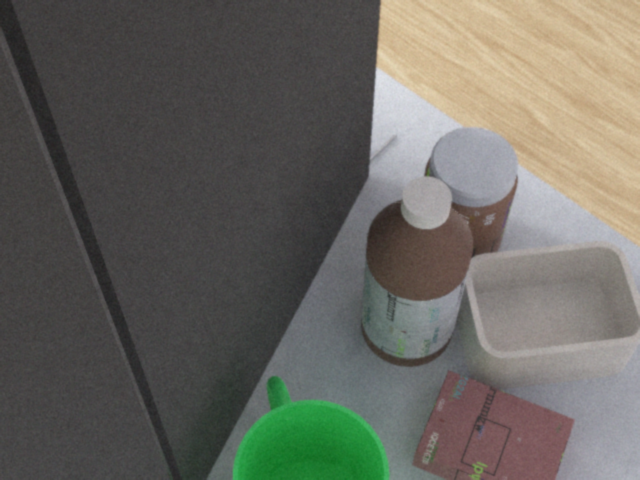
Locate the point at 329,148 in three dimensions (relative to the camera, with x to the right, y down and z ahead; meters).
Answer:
(0.006, -0.061, 0.695)

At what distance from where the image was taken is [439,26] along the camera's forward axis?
2.013 meters

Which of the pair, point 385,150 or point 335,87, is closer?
point 335,87

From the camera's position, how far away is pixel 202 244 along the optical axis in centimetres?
52.8

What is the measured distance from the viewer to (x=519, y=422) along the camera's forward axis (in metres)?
0.712

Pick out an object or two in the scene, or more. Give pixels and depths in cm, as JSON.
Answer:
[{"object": "box", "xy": [490, 435], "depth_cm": 70.8}, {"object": "mug", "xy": [309, 442], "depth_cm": 69.0}]

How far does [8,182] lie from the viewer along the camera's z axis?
34.6 centimetres

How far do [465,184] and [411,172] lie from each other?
13.4 centimetres

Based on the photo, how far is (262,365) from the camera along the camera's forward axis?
0.748 m

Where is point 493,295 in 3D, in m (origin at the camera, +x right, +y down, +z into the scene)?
(0.132, 0.042, 0.790)

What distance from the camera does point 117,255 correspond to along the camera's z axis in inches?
17.04

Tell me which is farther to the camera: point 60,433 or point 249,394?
point 249,394

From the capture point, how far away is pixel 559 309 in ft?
2.571

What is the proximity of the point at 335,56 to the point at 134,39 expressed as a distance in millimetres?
266

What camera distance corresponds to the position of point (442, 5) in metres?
2.041

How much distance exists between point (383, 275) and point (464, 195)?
0.095 metres

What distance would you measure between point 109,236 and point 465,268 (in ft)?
1.006

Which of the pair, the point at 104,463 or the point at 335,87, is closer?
the point at 104,463
